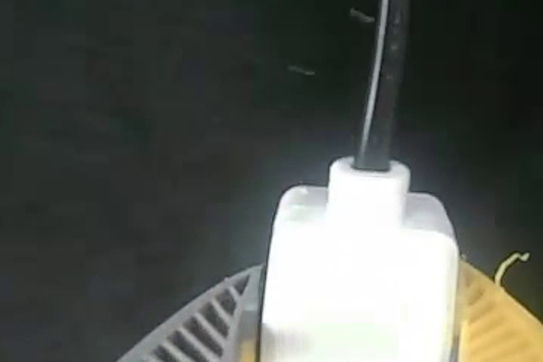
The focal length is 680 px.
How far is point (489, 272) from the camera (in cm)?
16.4
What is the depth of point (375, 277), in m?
0.11
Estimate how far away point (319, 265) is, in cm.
11.3
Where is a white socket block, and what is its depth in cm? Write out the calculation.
Position in the image: (363, 262)
Opposite edges: (261, 318), (452, 330)
Size in pixels = sqrt((452 - 261)**2 + (330 - 318)**2) = 191 px
Physical size ~ 3.2 cm
Depth = focal length * physical size / size in pixels = 680 * 3.2 / 191 = 11.4 cm
